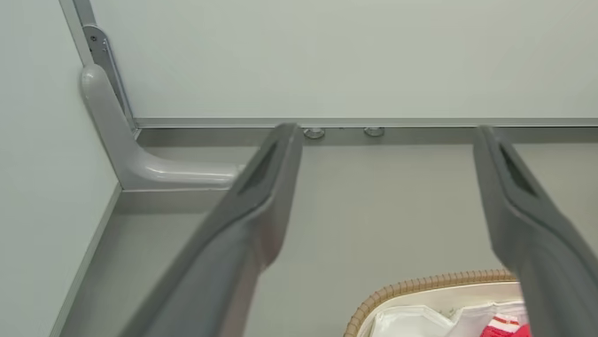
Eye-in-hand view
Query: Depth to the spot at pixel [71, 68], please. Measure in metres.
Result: 0.493m
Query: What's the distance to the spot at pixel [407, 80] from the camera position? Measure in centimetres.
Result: 65.8cm
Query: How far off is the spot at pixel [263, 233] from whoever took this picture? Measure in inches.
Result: 3.4in
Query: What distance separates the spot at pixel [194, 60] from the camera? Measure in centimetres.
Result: 64.4cm
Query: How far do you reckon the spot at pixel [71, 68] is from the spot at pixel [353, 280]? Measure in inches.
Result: 16.6in
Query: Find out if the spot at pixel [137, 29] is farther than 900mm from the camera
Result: no
